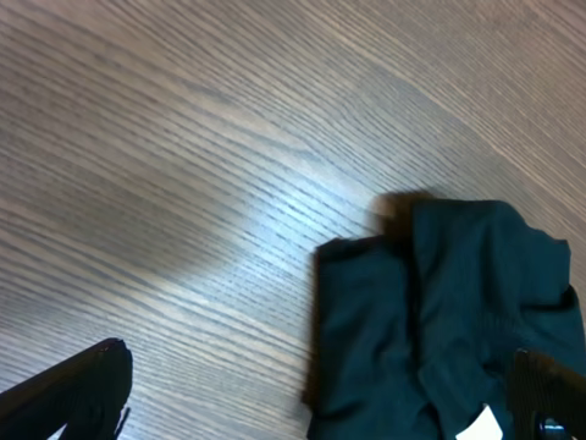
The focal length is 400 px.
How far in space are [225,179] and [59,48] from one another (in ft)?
0.385

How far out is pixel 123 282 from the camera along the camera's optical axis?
255 millimetres

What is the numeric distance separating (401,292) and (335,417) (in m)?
0.099

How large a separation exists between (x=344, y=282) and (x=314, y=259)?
0.028 metres

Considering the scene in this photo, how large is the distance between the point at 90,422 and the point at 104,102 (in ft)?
0.673

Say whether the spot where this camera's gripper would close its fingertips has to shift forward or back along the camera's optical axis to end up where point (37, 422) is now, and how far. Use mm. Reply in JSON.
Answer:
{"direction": "back", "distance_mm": 27}

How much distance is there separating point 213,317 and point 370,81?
0.201 metres

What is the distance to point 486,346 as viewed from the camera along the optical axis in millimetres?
271

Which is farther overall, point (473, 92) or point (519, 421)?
point (473, 92)

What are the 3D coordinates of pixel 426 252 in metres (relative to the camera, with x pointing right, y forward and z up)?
(0.089, 0.258, -0.022)

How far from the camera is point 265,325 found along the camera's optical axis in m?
0.283

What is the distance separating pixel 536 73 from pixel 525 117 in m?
0.040

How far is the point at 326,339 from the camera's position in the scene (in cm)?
27.8

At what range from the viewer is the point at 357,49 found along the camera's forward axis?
28.3 centimetres

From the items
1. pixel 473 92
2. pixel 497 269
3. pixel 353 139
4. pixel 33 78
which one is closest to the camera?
pixel 33 78

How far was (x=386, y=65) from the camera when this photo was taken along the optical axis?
29.0 centimetres

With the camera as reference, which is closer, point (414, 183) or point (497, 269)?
point (497, 269)

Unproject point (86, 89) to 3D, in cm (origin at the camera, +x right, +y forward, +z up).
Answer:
(-12.0, 23.9, 7.6)

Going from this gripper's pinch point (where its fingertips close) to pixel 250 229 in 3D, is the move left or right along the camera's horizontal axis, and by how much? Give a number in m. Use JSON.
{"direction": "left", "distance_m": 0.034}

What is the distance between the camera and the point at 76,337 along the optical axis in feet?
0.821

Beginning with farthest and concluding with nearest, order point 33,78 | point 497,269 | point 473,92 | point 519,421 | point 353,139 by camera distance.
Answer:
point 473,92 → point 353,139 → point 497,269 → point 33,78 → point 519,421

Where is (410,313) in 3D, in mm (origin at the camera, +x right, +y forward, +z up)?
(82, 270, -65)

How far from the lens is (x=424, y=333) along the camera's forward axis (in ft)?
0.837

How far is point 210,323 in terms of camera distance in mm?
272

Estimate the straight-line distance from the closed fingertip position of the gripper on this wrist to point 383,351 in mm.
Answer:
188

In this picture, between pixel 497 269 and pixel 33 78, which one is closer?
pixel 33 78

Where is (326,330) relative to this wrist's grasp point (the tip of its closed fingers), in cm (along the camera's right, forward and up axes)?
(1.8, 18.3, -4.4)
